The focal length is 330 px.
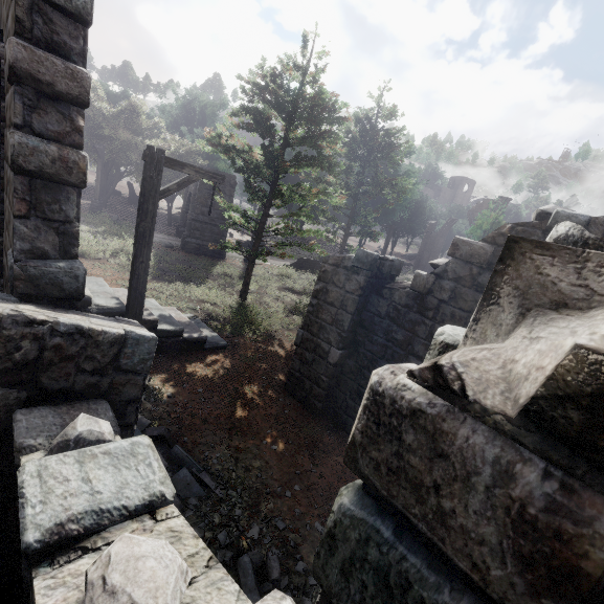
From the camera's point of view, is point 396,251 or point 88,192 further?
point 396,251

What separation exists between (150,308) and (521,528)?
32.8ft

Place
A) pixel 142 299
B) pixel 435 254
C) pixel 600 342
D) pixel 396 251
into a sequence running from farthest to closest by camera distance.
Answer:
pixel 396 251
pixel 435 254
pixel 142 299
pixel 600 342

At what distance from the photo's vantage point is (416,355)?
267 inches

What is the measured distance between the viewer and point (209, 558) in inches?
64.3

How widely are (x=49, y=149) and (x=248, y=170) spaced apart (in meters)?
9.01

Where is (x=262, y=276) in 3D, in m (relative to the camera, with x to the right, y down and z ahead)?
(-2.29, -1.41, 19.07)

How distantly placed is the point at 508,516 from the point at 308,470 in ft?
20.5

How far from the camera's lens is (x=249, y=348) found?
10.6m

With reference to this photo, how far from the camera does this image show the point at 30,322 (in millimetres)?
3106

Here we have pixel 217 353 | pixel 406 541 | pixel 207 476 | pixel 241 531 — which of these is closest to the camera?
pixel 406 541

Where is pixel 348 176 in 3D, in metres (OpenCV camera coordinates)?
(2.97, -8.16, 22.18)

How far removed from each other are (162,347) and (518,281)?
28.9ft

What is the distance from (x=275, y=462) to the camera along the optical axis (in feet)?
21.0

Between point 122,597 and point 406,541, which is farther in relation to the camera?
point 122,597

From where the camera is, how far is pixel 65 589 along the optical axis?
1452 millimetres

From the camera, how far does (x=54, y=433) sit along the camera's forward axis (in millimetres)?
2824

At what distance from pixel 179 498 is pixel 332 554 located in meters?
4.77

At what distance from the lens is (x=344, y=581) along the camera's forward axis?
1182 millimetres

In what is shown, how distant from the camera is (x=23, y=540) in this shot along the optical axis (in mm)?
1594

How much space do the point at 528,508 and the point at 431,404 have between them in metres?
0.33

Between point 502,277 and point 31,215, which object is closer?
point 502,277

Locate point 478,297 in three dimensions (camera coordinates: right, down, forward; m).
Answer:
(3.15, -0.07, 6.02)
